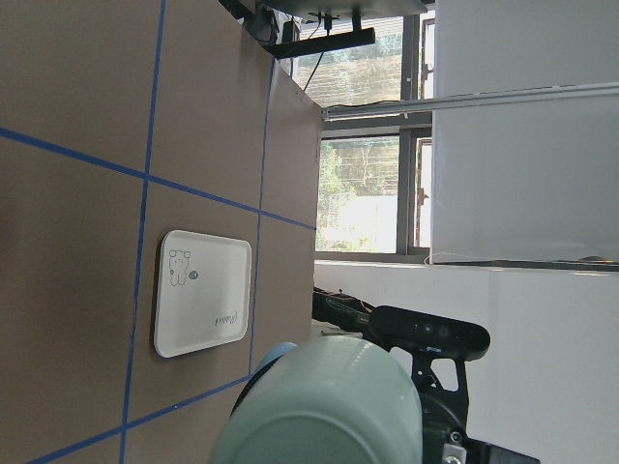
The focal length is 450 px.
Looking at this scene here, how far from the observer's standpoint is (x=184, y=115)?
2.697 ft

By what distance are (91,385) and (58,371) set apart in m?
0.06

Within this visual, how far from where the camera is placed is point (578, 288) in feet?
6.79

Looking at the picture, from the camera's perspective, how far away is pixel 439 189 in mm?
2507

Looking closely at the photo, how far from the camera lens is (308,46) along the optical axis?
1240 millimetres

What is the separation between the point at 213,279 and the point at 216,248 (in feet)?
0.21

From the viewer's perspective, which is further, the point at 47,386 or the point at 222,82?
the point at 222,82

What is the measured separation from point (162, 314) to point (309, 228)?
2.286 ft

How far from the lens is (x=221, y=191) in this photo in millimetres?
945

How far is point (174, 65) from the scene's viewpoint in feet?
2.60

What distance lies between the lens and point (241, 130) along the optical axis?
100.9 cm

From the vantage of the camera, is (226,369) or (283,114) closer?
(226,369)

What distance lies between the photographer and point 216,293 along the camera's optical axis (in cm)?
92.9

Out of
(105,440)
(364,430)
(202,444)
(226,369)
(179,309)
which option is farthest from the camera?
(226,369)

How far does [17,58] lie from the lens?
0.53 meters

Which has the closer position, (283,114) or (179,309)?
(179,309)

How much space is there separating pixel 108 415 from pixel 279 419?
57.5cm

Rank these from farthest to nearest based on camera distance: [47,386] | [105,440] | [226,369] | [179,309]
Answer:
[226,369] > [179,309] > [105,440] > [47,386]

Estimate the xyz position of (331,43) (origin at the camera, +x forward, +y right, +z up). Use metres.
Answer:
(1.225, 0.059, 0.522)

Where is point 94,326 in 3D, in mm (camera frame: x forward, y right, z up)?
(645, -309, -133)

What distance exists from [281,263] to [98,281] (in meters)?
0.62

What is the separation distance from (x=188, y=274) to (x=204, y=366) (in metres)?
0.20

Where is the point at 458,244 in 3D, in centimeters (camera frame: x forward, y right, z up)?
(245.3, 81.6, -5.5)
